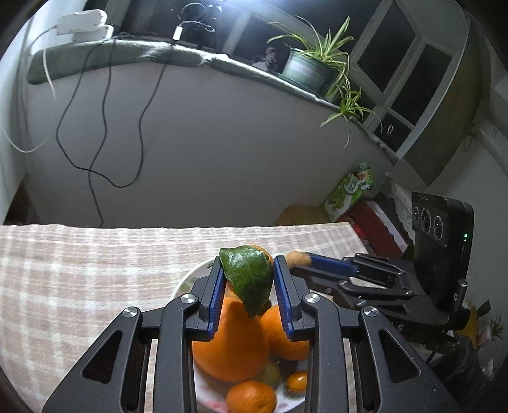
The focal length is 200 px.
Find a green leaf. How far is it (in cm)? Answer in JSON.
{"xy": [247, 268], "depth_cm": 10.7}
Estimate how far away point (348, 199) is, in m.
0.808
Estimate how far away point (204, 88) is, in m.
0.351
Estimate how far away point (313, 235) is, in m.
0.350
